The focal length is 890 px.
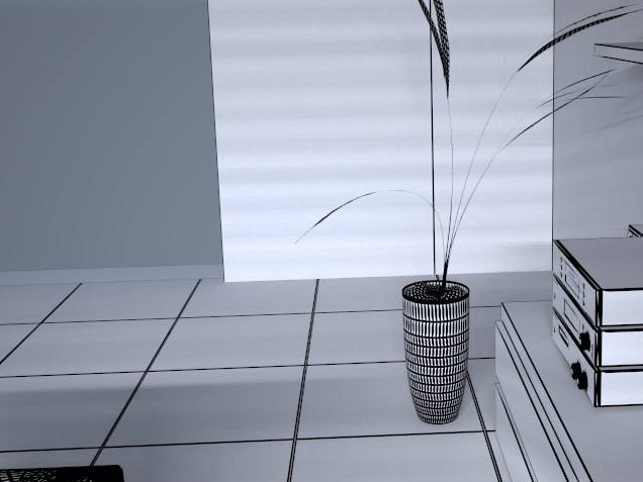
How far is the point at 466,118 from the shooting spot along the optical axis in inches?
170

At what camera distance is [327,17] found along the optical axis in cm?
424

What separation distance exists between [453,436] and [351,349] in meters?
0.84

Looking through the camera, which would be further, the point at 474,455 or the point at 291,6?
the point at 291,6

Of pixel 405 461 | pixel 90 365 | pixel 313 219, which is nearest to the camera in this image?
pixel 405 461

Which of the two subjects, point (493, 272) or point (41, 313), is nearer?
point (41, 313)

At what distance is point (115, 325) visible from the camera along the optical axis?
4027mm

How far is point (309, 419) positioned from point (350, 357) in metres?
0.55

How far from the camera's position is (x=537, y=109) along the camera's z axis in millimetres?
4307

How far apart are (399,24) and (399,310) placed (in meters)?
1.37

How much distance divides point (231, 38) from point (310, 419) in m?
2.05

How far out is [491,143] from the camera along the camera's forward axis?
4358mm

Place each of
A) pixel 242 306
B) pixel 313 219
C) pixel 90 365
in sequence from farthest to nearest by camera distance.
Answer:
pixel 313 219 > pixel 242 306 > pixel 90 365

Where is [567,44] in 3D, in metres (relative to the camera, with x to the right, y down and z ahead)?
(1.12, -0.89, 3.95)

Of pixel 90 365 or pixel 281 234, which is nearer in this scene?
pixel 90 365

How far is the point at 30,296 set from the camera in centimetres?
451

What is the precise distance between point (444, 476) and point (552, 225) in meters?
2.15

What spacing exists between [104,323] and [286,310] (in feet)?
2.62

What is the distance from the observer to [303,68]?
4.30 metres

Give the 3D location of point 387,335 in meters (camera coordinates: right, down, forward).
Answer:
(0.28, 0.39, 3.73)

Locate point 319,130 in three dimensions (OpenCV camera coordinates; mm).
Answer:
(-7, -543, 4376)

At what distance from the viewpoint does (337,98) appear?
4331 millimetres

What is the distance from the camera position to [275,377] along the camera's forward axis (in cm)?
338
